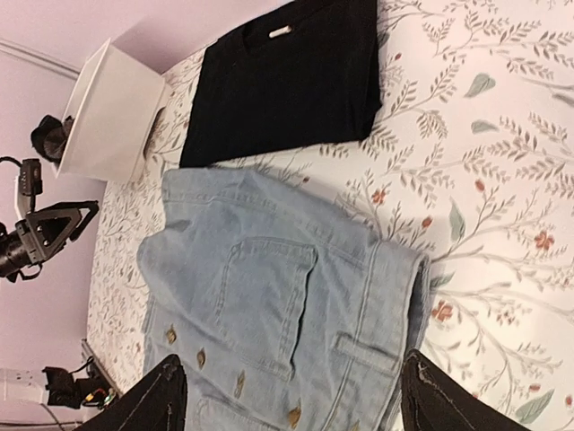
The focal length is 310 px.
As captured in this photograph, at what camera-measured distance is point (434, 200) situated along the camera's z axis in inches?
8.55

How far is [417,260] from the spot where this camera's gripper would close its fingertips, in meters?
0.130

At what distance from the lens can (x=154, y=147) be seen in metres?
0.549

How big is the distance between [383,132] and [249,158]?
0.547 feet

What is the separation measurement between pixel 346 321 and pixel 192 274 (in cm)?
22.2

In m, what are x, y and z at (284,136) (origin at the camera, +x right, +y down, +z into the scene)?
(-0.004, -0.081, 0.311)

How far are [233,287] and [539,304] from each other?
11.30 inches

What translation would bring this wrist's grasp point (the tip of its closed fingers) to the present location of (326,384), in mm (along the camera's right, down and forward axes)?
(31, 91, 136)

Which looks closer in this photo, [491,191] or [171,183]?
[491,191]

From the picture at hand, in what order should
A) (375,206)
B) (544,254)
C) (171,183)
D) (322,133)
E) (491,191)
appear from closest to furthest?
(544,254) → (491,191) → (375,206) → (322,133) → (171,183)

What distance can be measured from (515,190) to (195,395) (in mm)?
387

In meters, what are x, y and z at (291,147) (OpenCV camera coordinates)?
(0.003, -0.067, 0.305)

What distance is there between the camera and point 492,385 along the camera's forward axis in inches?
6.24

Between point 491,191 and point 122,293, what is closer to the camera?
point 491,191

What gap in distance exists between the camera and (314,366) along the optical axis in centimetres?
24.2

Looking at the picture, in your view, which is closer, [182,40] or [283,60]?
[283,60]

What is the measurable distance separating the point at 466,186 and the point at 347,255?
10.8 centimetres

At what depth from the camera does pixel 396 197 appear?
0.238 metres

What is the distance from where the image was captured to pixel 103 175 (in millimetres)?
502

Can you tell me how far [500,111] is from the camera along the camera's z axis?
191 mm

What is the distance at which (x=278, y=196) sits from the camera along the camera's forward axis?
300 mm

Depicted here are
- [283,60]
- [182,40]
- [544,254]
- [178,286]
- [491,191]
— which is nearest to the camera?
[544,254]

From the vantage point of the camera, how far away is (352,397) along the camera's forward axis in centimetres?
21.1

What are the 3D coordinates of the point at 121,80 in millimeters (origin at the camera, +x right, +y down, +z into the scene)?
(-304, -243, 464)

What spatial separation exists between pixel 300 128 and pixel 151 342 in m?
0.382

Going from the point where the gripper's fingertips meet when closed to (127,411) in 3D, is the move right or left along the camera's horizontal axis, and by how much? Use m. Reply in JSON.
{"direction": "left", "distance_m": 0.041}

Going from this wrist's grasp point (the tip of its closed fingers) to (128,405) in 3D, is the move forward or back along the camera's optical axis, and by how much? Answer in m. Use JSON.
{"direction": "back", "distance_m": 0.033}
